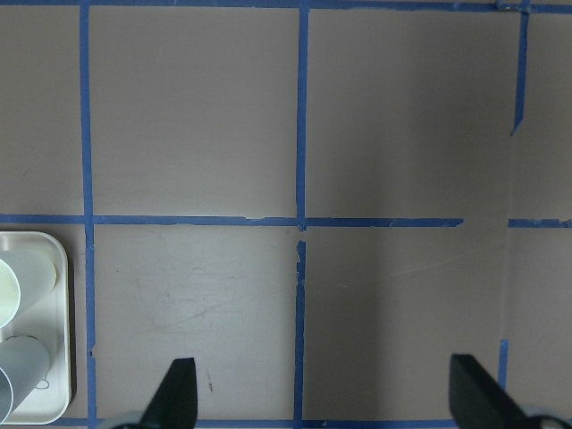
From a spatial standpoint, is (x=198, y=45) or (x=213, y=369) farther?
(x=213, y=369)

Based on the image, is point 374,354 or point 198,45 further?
point 374,354

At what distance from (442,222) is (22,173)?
47.5 centimetres

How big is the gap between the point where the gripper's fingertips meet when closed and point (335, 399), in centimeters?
36.8

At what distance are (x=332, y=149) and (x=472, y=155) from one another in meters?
0.16

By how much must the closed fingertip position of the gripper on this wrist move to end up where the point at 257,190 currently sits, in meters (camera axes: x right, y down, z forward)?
(-0.047, -0.086, 0.306)

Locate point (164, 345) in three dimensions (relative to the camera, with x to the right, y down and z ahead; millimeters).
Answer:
(-143, 150, 480)

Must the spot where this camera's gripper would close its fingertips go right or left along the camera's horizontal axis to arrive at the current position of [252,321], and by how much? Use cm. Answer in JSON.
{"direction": "left", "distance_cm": 5.4}

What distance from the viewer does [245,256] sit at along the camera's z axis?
1.550ft

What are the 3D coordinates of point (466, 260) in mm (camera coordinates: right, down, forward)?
(206, 51, 478)

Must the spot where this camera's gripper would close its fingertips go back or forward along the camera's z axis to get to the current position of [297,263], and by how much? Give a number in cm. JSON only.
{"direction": "forward", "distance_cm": 31.4}

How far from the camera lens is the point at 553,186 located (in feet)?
1.55

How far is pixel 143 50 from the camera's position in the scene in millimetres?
450

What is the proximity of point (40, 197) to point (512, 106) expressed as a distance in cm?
53.7

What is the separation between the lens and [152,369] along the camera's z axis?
0.48m

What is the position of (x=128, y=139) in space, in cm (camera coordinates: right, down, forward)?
(-17.7, -8.4, 45.9)

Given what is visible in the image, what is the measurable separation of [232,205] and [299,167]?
0.09 m

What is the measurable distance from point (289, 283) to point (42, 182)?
0.30m

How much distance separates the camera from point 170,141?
46.0 centimetres

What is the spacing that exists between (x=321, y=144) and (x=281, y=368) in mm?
263

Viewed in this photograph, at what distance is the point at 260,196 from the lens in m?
0.47

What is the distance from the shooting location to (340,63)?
0.46 metres

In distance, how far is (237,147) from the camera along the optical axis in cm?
46.2

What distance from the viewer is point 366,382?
1.602 ft
